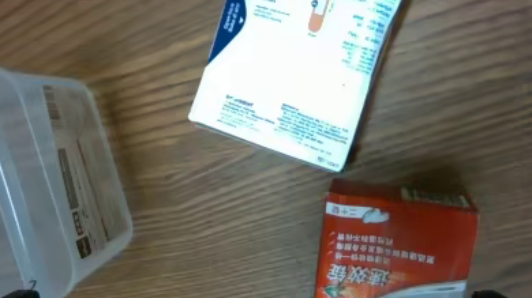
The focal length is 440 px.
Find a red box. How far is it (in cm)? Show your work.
Position in the image: (399, 230)
Edges: (318, 270), (465, 288)
Size in pixels = √((465 - 318)² + (288 - 270)²) = 148 px
Real size ≈ 6.9 cm
Depth = focal length · real size / size in pixels = 440 · 6.9 / 148 = 20.5 cm
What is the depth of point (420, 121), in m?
0.231
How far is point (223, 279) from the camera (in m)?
0.274
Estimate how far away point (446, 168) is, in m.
0.230
